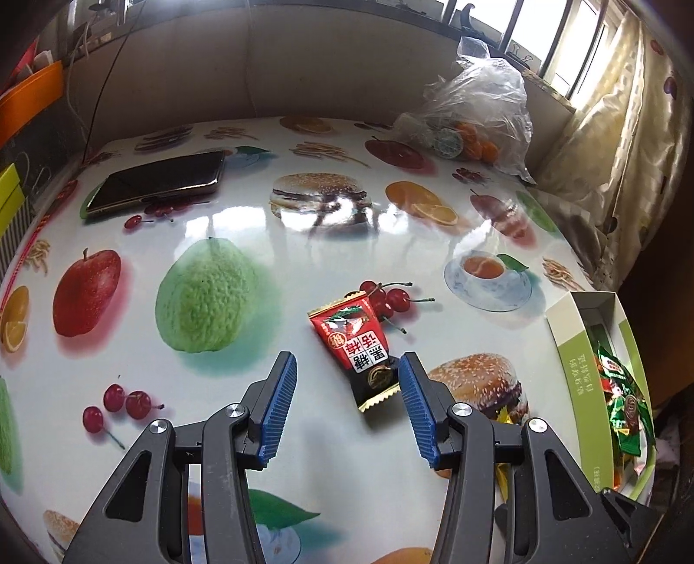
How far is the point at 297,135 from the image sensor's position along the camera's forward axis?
0.301 meters

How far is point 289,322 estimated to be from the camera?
15.8cm

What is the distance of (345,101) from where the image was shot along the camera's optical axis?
36.1 cm

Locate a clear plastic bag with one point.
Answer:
[473, 117]

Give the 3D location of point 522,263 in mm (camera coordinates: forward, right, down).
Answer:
(238, 188, -30)

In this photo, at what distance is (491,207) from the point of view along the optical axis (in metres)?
0.289

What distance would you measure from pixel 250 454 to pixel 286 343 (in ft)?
0.294

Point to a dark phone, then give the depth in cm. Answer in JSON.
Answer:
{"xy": [161, 180], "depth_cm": 20.3}

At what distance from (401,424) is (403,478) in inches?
1.26

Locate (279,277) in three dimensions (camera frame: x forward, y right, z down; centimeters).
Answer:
(17.5, -4.4, -0.9)

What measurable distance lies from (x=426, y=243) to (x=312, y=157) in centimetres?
16.1

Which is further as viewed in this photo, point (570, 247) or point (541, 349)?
point (570, 247)

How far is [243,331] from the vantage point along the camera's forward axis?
14.9cm

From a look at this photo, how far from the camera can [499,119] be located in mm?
273

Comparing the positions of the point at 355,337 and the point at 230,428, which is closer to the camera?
the point at 230,428

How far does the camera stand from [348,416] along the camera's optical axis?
0.133 meters

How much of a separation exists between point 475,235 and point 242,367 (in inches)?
9.42

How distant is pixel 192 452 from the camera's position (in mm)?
62
